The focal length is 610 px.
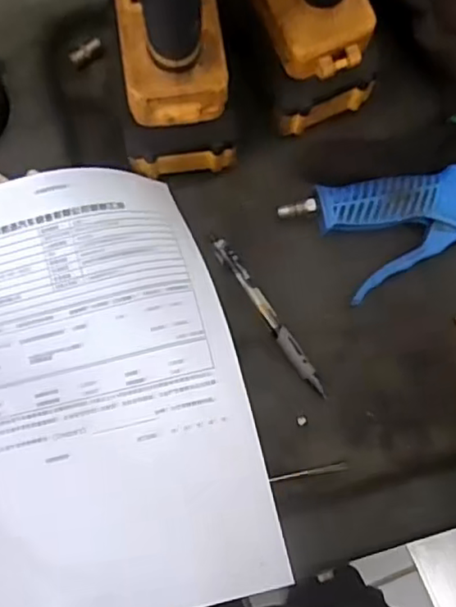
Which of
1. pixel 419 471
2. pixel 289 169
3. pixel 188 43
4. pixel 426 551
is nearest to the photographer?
pixel 188 43

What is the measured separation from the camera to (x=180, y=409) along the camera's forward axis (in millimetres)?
393

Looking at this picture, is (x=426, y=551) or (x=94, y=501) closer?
(x=94, y=501)

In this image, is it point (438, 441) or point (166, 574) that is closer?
point (166, 574)

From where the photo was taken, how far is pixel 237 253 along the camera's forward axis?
17.65 inches

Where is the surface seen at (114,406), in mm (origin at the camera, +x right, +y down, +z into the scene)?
(-74, 68, 393)

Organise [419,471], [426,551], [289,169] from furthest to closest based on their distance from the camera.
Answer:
1. [426,551]
2. [289,169]
3. [419,471]

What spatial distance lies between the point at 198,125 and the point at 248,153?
0.063 metres

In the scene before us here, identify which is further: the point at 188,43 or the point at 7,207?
the point at 7,207

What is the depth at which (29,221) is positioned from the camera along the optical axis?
41.2cm

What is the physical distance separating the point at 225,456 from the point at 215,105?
222mm

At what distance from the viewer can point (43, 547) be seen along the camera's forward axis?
369 millimetres

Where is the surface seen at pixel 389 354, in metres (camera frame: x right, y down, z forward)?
(0.118, 0.039, 0.450)

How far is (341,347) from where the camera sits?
44.9 cm

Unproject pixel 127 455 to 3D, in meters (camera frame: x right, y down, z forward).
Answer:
(-0.065, 0.099, 0.387)

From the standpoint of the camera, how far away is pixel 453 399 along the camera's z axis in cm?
43.9

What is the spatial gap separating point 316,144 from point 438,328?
0.532 ft

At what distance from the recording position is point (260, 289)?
17.60 inches

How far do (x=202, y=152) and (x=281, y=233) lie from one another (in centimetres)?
7.9

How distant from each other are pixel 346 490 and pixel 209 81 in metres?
0.269

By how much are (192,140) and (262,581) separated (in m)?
0.290

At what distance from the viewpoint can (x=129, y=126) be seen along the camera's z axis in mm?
421

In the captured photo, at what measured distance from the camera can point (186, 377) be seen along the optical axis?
1.299ft
